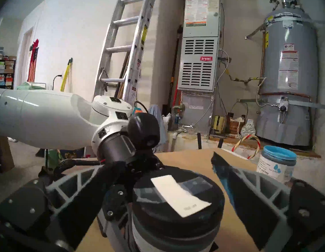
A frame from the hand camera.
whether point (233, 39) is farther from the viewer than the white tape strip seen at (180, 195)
Yes

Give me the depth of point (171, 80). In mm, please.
Roughly 1841 mm from the viewpoint.

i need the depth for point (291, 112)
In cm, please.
It's about 108.5 cm away.

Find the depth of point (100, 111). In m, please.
Estimated at 0.238 m.

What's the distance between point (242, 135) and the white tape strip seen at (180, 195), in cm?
About 162.0 cm, straight-line.

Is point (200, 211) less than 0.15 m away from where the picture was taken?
Yes

